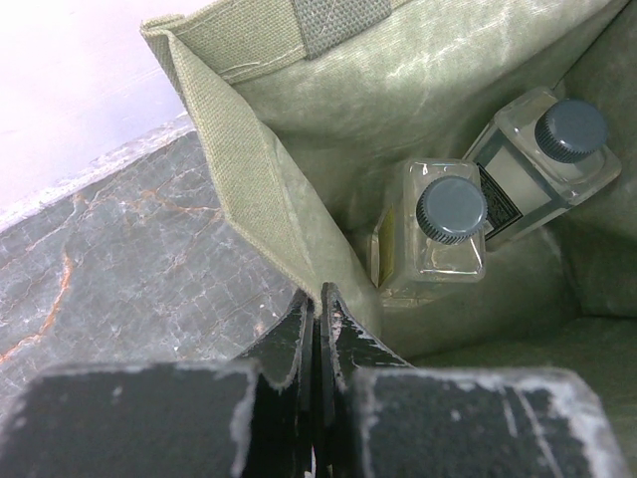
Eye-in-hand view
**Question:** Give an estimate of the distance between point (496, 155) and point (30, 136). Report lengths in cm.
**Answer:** approx. 36.1 cm

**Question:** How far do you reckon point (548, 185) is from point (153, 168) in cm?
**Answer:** approx. 35.7 cm

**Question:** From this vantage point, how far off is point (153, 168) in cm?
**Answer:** approx. 40.1 cm

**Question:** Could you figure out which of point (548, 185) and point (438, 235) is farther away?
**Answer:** point (548, 185)

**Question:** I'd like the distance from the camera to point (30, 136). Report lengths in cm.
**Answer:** approx. 31.6 cm

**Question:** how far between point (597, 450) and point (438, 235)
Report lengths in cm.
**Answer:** approx. 17.6 cm

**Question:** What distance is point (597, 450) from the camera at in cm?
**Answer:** approx. 2.9 cm

